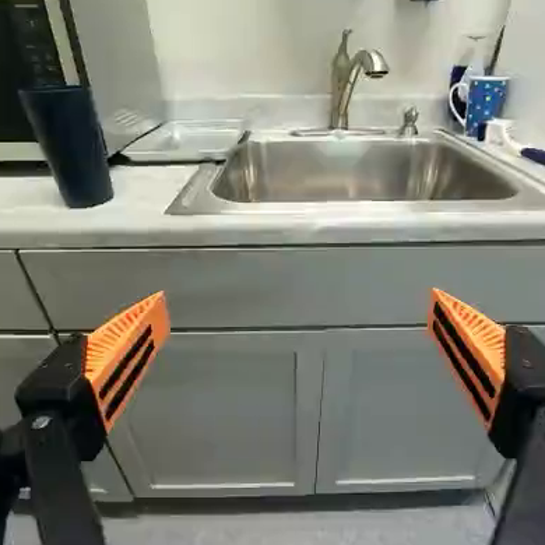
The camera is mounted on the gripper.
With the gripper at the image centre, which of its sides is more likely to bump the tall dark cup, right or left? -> Left
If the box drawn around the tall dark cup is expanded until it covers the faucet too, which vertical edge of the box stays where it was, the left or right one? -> Left
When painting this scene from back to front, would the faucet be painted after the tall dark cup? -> No
